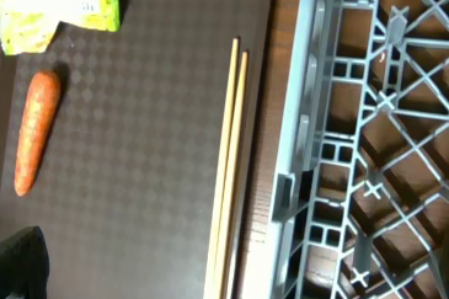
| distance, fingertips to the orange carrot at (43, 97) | 36.8cm |
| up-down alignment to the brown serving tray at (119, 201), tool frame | 17.0cm down |
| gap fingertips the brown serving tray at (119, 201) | 32.8cm |
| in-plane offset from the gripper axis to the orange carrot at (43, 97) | 20.6cm left, then 7.9cm down |
